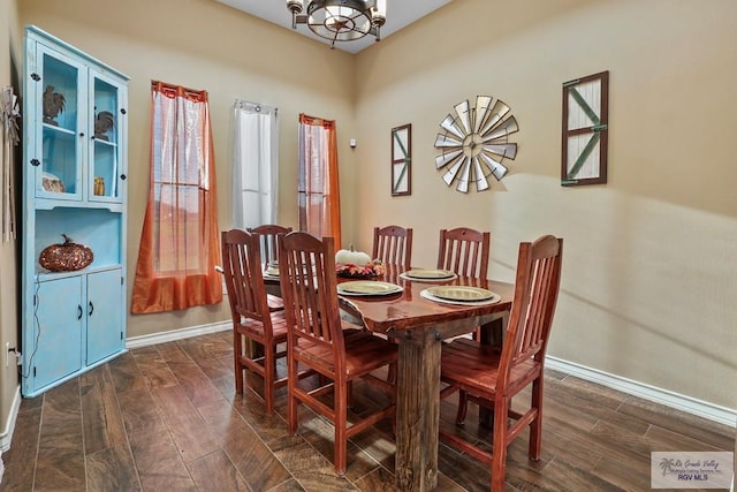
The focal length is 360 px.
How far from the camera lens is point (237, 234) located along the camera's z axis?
6.79 feet

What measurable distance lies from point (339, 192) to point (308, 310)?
2.90 metres

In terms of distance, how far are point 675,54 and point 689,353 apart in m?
1.81

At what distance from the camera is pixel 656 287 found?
90.5 inches

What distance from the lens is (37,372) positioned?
7.49 ft

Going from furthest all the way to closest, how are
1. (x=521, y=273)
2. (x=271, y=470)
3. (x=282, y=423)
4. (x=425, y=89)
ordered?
(x=425, y=89) → (x=282, y=423) → (x=271, y=470) → (x=521, y=273)

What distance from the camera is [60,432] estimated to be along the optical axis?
6.20 ft

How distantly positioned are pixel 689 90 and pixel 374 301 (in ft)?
7.48

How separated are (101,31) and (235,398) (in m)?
3.08

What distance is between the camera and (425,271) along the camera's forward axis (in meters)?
2.39

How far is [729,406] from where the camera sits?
204 cm

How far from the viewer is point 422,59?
378cm

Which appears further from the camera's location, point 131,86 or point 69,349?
point 131,86

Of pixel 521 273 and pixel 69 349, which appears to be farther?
pixel 69 349

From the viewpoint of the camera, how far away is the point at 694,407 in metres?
2.14

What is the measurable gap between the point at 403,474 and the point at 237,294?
1.41 m

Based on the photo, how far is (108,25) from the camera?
2.97 m

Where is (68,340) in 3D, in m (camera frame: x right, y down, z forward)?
(-2.07, 0.65, 2.50)

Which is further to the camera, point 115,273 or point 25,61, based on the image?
point 115,273

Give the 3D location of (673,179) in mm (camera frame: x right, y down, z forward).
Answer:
(1867, -409, 2217)

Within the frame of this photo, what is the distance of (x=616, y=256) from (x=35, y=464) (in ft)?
11.3

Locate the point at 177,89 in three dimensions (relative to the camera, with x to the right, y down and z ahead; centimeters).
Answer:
(-172, -141, 327)

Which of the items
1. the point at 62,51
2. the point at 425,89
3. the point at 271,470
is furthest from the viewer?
the point at 425,89
